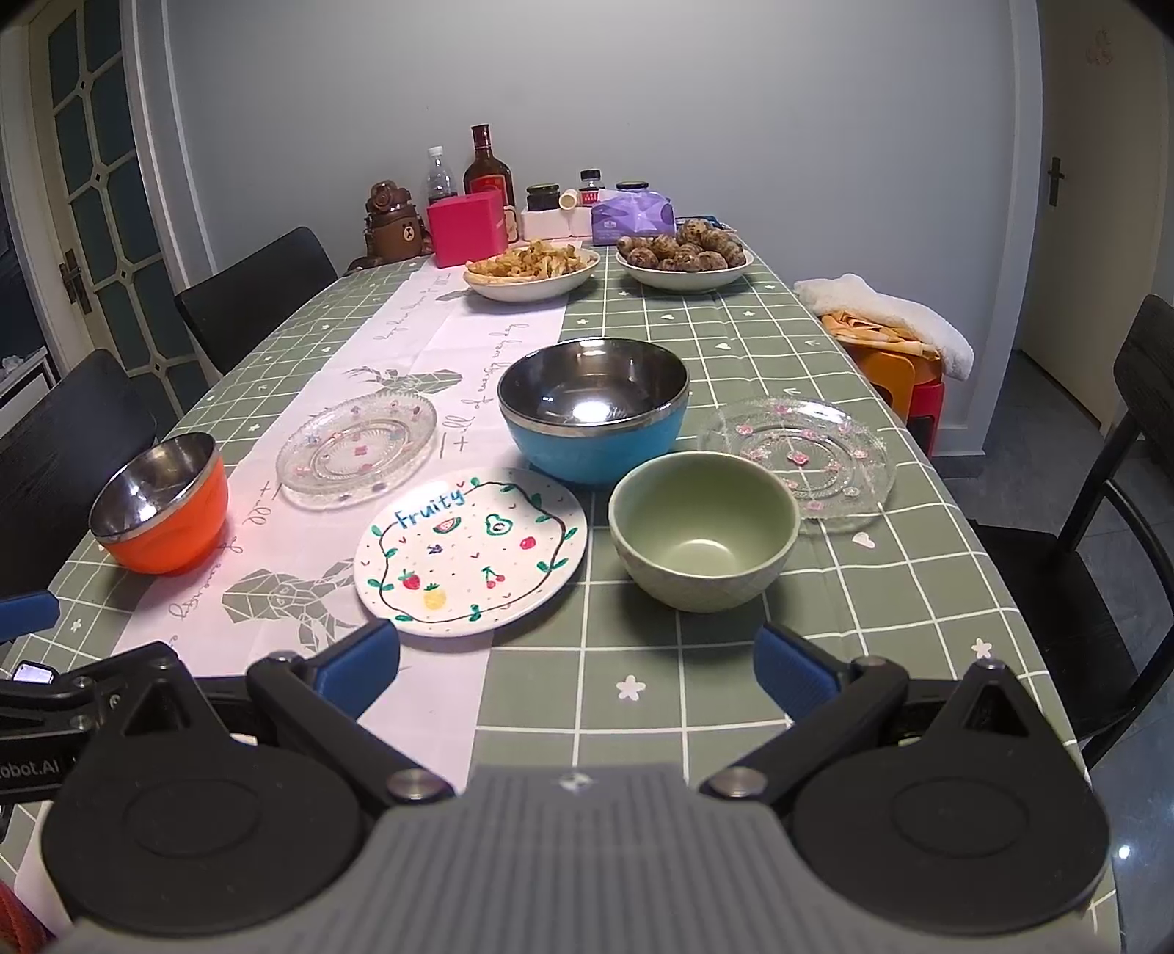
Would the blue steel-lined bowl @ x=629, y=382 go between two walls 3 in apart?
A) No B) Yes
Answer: A)
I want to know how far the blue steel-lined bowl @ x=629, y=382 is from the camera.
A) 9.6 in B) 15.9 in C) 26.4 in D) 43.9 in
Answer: B)
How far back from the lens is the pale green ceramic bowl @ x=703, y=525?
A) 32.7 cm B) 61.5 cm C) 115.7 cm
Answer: A)
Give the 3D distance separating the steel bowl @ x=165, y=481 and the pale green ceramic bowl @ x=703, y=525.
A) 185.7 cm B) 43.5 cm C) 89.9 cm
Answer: B)
